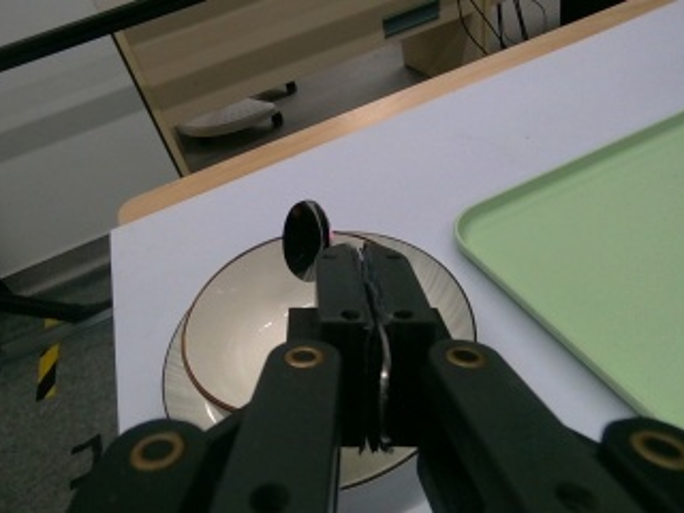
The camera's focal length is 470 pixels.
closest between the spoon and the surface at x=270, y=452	The surface at x=270, y=452
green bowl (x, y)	Not in this picture
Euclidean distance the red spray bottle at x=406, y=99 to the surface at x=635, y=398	Not in view
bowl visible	Yes
